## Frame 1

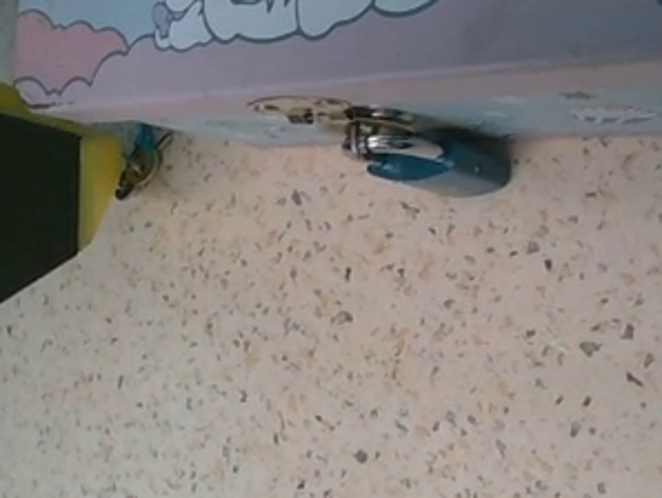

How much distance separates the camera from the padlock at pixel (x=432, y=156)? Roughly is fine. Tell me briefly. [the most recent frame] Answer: The range from the camera to the padlock at pixel (x=432, y=156) is 19 cm.
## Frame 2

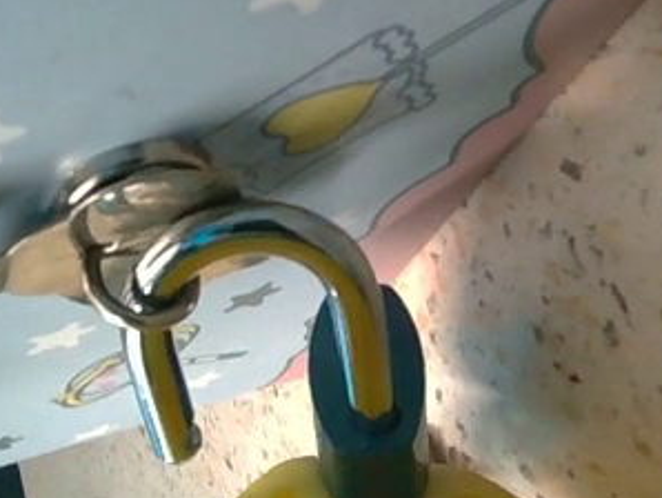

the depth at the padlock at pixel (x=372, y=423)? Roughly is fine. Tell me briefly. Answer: The distance between the lens and the padlock at pixel (x=372, y=423) is 8 cm.
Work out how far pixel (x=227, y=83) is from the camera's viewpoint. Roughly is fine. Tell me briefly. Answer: From where the picture was taken, pixel (x=227, y=83) is about 7 cm away.
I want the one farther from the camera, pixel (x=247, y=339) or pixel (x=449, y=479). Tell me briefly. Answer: Of the two, pixel (x=247, y=339) and pixel (x=449, y=479), the farther is pixel (x=247, y=339).
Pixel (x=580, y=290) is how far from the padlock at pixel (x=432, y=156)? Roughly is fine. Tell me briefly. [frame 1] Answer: The estimated distance from pixel (x=580, y=290) to the padlock at pixel (x=432, y=156) is 5 cm.
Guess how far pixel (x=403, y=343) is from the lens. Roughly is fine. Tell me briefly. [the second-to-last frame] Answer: Relative to the camera, pixel (x=403, y=343) sits at a depth of 23 cm.
